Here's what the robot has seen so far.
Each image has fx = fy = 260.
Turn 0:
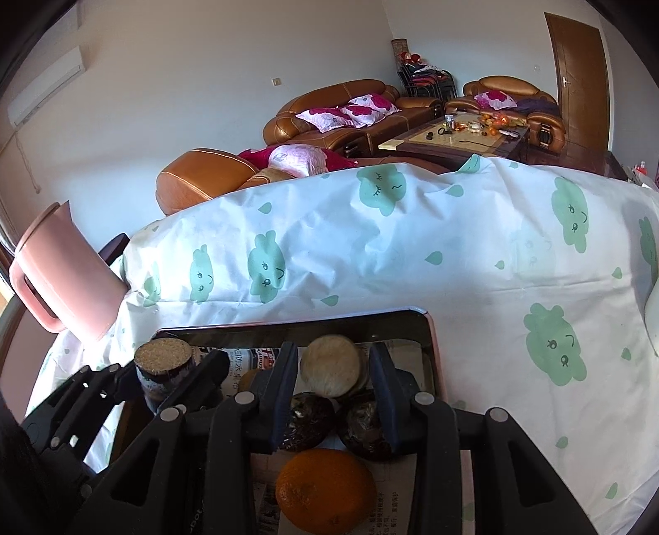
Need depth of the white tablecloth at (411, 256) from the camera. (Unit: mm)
193 millimetres
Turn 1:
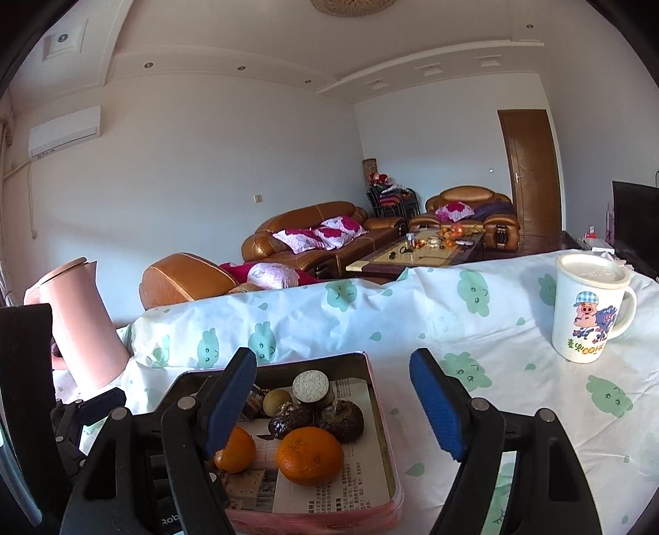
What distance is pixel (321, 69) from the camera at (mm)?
2880 millimetres
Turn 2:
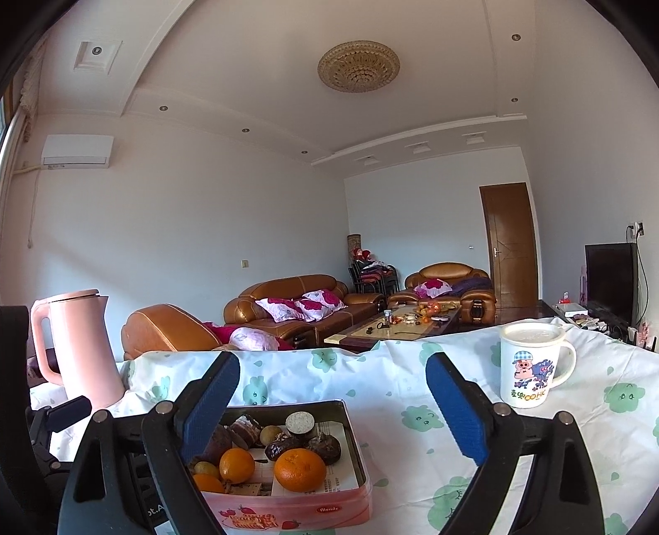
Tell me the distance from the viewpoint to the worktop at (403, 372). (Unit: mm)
349 millimetres
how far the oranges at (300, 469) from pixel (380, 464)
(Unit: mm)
87 millimetres
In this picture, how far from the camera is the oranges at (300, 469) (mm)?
165 millimetres
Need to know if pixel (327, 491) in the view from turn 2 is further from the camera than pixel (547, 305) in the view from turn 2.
No
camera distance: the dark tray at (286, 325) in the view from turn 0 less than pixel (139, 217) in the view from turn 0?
Yes
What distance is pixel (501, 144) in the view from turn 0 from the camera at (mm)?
1153 millimetres
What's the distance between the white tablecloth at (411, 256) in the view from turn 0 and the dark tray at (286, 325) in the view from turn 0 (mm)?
111 millimetres
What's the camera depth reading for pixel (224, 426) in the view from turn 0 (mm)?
60 millimetres
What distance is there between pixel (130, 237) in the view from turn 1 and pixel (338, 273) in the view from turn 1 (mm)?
2034 millimetres
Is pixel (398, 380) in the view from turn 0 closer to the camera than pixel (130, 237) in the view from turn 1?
Yes
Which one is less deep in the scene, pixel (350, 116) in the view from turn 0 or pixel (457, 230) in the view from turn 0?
Pixel (457, 230) in the view from turn 0
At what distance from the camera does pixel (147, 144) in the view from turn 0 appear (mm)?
1605 millimetres
